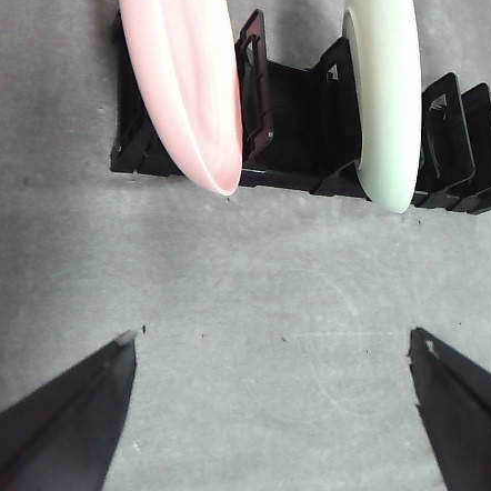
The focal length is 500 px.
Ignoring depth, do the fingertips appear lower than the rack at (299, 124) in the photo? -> yes
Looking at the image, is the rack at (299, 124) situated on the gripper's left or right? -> right
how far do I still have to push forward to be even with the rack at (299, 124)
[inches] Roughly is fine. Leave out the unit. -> 14
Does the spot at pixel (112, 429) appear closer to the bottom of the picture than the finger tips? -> yes
